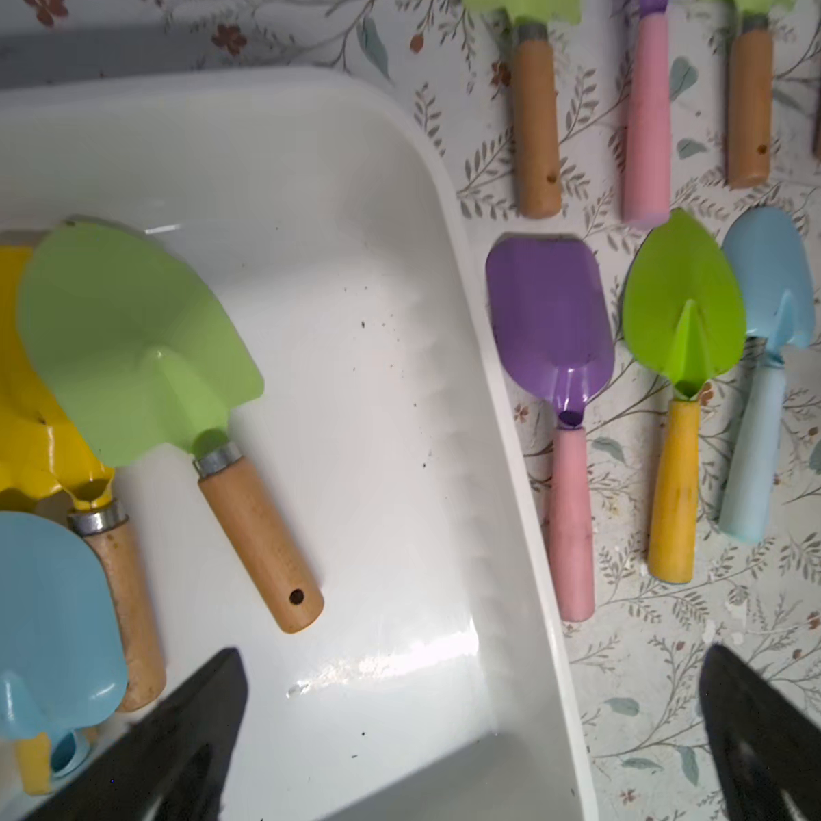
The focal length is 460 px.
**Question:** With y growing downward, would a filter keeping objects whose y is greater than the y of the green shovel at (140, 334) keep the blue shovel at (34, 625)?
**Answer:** yes

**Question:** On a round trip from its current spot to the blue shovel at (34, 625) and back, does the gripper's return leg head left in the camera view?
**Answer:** no

